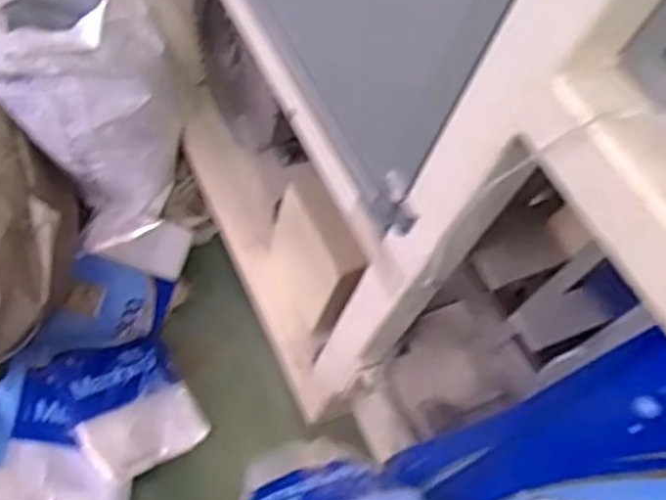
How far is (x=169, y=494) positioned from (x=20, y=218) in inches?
23.34

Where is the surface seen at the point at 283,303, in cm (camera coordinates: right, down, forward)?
(-9.7, 9.9, 134.3)

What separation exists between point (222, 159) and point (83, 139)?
291mm

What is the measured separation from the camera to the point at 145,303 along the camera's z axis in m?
1.455

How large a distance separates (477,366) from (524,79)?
58.2cm

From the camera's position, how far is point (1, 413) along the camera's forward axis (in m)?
1.256

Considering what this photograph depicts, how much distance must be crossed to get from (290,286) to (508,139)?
79.7 centimetres

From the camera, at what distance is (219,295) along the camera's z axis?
5.059ft

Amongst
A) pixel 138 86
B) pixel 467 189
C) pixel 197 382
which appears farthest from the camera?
pixel 197 382

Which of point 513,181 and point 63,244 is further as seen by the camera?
point 63,244

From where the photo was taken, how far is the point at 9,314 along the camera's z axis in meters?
1.217

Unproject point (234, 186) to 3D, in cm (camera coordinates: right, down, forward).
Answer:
(-20.3, -12.9, 144.7)

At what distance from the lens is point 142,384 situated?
134.3 centimetres

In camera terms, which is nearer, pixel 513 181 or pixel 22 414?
pixel 513 181

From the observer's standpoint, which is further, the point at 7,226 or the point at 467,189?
the point at 7,226

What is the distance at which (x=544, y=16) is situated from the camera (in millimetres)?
485

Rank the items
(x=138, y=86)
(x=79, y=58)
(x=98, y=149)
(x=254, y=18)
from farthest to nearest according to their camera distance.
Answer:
(x=98, y=149) > (x=138, y=86) > (x=79, y=58) > (x=254, y=18)

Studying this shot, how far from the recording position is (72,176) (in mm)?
1355

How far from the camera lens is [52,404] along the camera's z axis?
1288 millimetres

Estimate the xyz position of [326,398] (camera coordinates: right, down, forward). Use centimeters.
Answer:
(-1.7, 23.3, 116.2)

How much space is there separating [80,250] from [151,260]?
0.506 ft

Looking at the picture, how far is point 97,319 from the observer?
1.416 metres

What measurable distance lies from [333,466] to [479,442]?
0.197 metres
